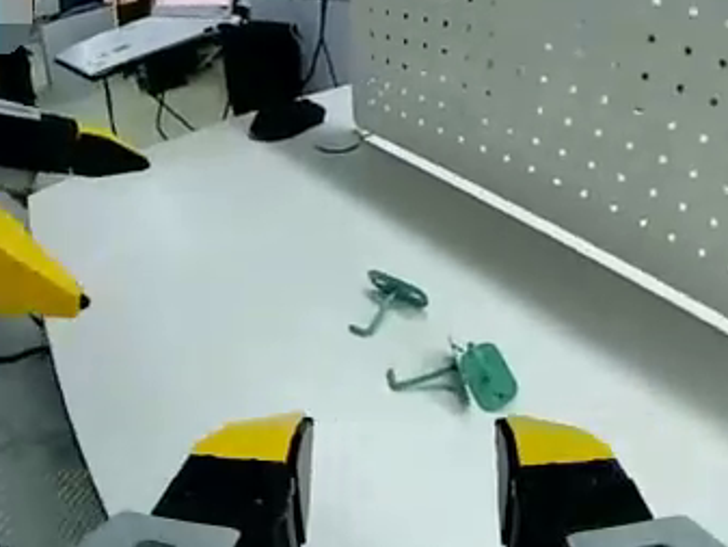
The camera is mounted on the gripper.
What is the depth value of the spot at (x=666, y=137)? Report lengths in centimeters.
approximately 24.3cm
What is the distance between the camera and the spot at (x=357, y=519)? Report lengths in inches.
approximately 7.8in
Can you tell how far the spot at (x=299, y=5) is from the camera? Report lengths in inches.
approximately 89.8in
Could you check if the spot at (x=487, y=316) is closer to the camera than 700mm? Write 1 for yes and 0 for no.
1
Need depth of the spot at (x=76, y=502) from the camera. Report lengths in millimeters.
approximately 196mm
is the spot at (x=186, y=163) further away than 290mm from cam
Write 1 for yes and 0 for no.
1
